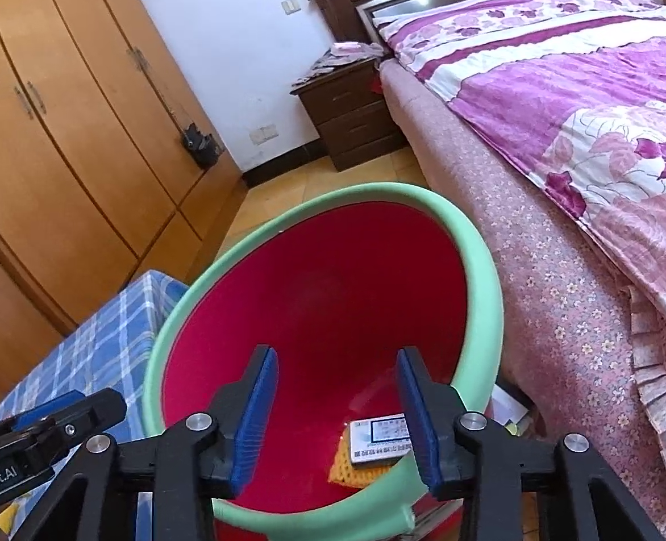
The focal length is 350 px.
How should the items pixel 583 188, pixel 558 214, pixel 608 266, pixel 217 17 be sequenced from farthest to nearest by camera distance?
pixel 217 17
pixel 558 214
pixel 583 188
pixel 608 266

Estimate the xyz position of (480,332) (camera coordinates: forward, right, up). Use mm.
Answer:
(137, 62, -26)

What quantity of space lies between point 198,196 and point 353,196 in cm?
161.5

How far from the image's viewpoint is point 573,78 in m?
0.43

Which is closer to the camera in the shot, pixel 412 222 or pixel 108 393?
pixel 108 393

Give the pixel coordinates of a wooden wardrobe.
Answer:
(36, 103)

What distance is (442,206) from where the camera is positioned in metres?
0.19

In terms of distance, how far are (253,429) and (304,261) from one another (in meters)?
0.23

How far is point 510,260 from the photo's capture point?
342 millimetres

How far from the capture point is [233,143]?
2107 millimetres

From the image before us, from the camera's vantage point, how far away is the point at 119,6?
1229 millimetres

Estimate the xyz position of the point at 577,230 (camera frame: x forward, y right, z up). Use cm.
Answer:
(29.1, 24.6, 3.9)

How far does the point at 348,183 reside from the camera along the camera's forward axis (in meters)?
1.71

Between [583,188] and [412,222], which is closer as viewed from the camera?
[412,222]

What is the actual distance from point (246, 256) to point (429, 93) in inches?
31.60

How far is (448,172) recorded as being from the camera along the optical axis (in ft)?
1.90

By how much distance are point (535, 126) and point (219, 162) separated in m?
1.91

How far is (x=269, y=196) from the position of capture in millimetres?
2030
